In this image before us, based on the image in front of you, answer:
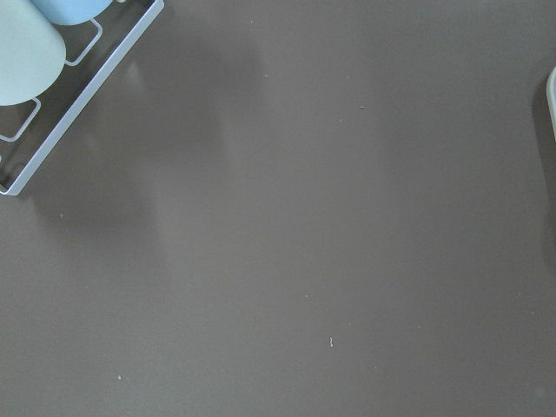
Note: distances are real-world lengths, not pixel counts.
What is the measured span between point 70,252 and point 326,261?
0.23m

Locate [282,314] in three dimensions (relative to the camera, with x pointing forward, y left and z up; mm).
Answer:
(346, -4, -89)

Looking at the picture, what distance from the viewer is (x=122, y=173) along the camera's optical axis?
1.181 feet

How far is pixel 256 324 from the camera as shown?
347 mm

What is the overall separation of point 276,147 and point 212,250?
0.350ft

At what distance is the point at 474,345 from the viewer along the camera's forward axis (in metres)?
0.34

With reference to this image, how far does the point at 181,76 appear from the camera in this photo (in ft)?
1.19

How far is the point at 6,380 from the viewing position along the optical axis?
35.1 cm

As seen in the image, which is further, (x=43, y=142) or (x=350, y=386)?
(x=43, y=142)

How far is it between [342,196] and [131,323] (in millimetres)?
214

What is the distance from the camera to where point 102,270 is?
1.164ft

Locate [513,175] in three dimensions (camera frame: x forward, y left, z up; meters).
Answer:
(0.347, -0.202, 0.030)

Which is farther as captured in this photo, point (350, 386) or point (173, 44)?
point (173, 44)

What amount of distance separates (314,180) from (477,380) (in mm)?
217

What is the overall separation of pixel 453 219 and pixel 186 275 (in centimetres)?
23.6

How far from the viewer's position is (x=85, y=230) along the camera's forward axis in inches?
14.08

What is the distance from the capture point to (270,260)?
350mm

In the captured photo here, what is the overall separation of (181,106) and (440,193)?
240 millimetres

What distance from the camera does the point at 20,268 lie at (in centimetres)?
35.7

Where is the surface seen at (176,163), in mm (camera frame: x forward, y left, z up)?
(359, 90, 42)
